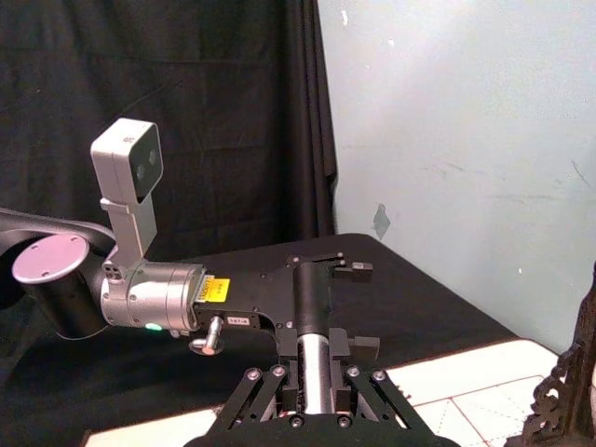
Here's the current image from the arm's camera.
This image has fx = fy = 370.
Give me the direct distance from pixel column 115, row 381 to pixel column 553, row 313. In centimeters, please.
approx 49.9 centimeters

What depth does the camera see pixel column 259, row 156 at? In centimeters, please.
It's about 95.7 centimeters away.

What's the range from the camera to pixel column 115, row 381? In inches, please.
It's about 16.5 inches away.

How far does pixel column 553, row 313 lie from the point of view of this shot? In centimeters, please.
I'd estimate 39.9 centimeters.

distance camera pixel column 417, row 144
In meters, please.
About 0.605 meters.

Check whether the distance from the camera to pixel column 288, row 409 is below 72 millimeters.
no

